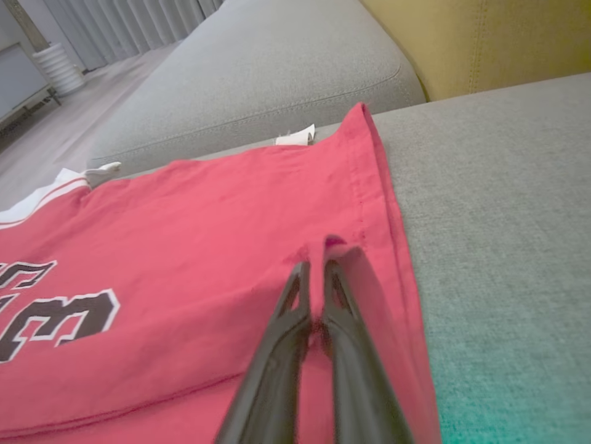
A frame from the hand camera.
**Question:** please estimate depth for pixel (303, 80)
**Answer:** The camera is 44.1 centimeters from pixel (303, 80).

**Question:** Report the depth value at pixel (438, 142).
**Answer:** It's roughly 19.9 centimeters from the lens.

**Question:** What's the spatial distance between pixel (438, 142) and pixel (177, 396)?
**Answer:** It comes to 20.3 centimeters.

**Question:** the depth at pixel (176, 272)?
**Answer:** It's roughly 16.1 centimeters from the lens.

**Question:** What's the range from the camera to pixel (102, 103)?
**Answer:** About 223.2 centimeters.

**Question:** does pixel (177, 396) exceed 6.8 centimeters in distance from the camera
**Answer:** Yes

